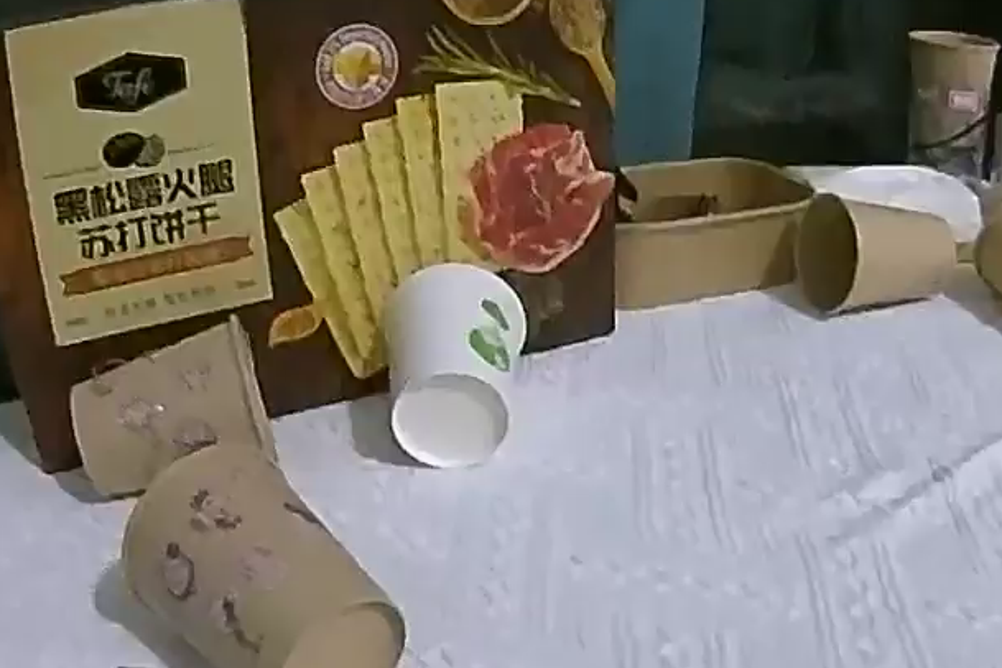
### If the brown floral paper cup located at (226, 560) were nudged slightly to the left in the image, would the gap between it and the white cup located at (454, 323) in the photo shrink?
No.

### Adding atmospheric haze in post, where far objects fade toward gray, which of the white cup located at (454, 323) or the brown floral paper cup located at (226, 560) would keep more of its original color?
The brown floral paper cup.

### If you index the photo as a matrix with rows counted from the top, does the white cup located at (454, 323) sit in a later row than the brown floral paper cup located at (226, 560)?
No.

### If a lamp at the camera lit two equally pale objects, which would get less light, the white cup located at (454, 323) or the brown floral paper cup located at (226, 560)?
The white cup.

